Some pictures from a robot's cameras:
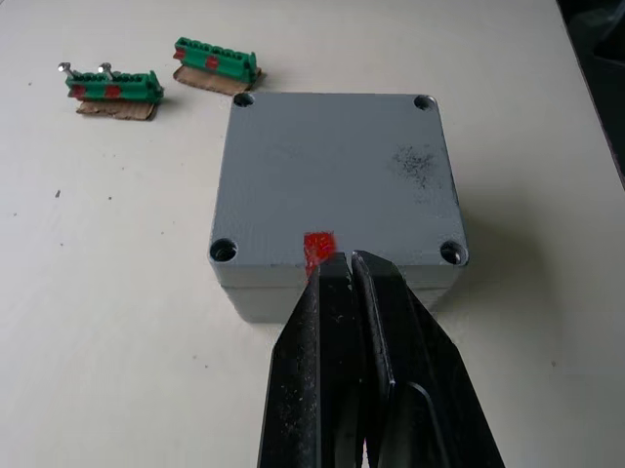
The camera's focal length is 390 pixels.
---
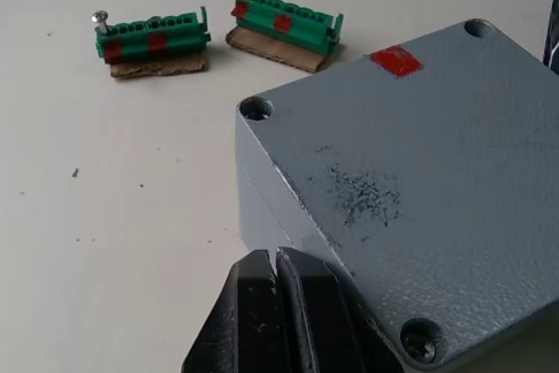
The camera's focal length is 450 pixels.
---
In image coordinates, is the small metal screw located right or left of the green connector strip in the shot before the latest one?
left

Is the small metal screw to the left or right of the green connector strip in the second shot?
left

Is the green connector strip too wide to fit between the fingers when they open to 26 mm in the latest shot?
no

